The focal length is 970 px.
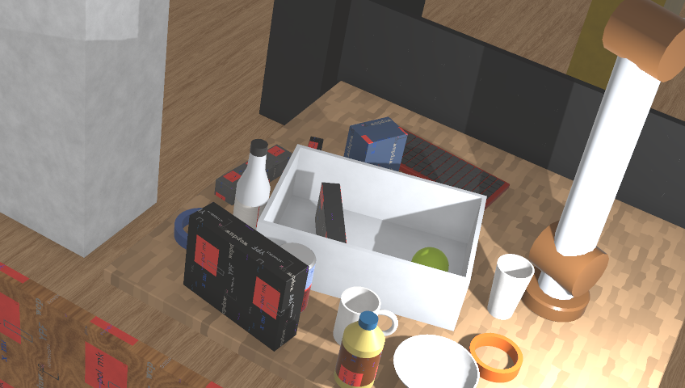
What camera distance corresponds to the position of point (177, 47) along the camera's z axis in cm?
392.1

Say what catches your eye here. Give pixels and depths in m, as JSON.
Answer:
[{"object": "cup", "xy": [509, 284], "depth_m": 1.715}]

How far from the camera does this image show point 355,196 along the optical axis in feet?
6.327

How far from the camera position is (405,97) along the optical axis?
2.287 m

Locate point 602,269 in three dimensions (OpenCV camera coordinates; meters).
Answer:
(0.473, 0.137, 1.772)

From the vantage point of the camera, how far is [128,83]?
2.685m

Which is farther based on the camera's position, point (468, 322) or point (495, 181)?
point (495, 181)

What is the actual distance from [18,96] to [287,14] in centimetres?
104.1

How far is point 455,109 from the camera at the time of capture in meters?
2.238

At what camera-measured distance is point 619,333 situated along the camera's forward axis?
1.798m

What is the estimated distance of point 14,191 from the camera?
287.7 centimetres

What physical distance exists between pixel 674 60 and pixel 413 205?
612mm

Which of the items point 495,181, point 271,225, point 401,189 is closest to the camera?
point 271,225

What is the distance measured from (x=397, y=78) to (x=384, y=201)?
45.7 cm

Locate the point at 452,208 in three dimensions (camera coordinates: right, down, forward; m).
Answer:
(0.214, 0.027, 1.890)

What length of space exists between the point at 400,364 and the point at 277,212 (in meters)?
0.393

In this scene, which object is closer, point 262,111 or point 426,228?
point 426,228

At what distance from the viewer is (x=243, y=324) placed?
164.4 cm
